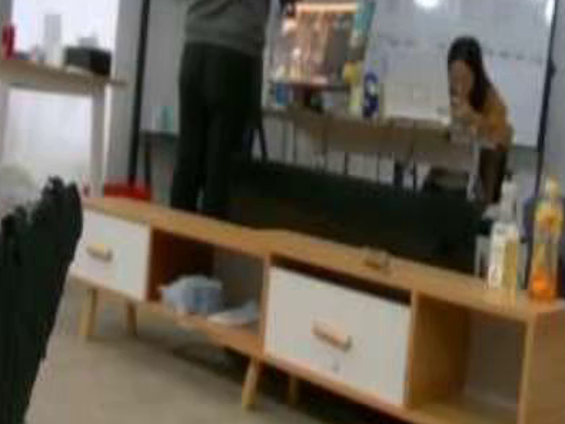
measured distance the wooden cabinet @ [338, 311] to pixel [381, 113]: 146cm
excess range of pixel [428, 159] relative to the wooden cabinet @ [338, 311]: 147cm
d(pixel [322, 191], pixel [404, 119]): 101cm
distance from pixel [428, 159] to pixel [209, 298]: 147cm
closer one (pixel [381, 113], pixel [322, 191]): pixel [322, 191]
direct distance pixel [446, 155]–pixel [220, 394]: 152cm
measured depth of pixel [404, 119]: 299cm
